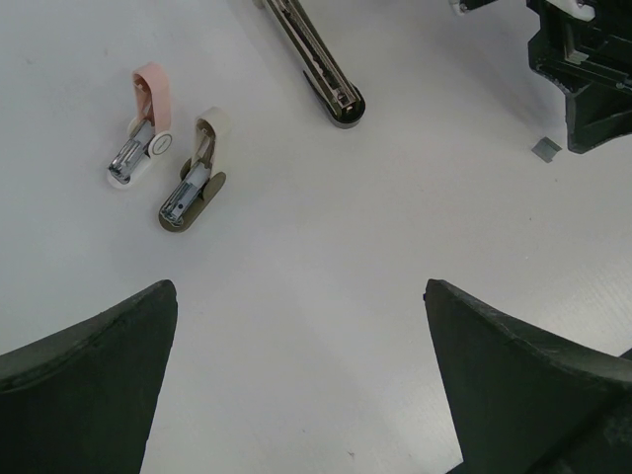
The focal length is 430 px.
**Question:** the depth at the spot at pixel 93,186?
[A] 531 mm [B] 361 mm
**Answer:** B

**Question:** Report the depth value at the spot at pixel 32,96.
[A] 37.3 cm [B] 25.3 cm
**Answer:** A

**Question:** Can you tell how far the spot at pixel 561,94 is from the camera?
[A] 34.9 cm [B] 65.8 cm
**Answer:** A

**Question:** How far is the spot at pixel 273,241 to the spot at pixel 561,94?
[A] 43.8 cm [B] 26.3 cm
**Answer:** B

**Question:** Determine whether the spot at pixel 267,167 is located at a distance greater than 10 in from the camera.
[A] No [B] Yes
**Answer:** B

